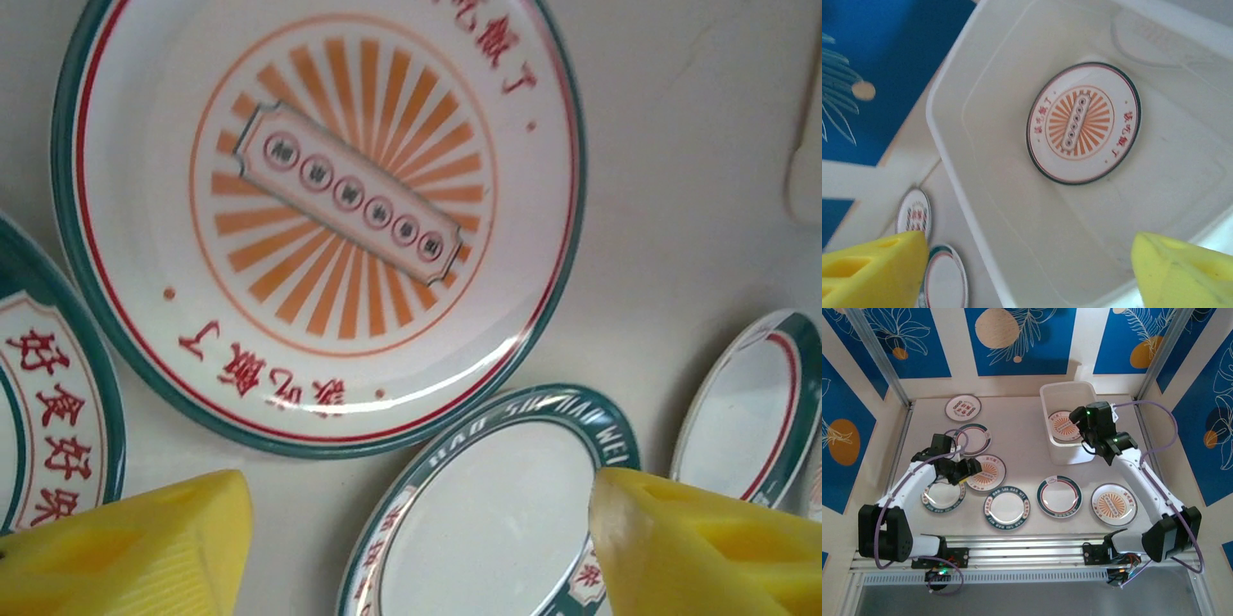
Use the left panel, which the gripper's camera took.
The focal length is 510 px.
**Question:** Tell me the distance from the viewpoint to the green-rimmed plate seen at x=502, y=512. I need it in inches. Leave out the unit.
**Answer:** 9.9

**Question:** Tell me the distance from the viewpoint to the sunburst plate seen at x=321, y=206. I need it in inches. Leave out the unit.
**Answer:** 6.5

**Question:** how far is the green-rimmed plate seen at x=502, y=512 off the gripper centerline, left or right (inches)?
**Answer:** right: 1.7

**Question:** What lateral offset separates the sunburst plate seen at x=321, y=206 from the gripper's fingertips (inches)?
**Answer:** left: 1.2

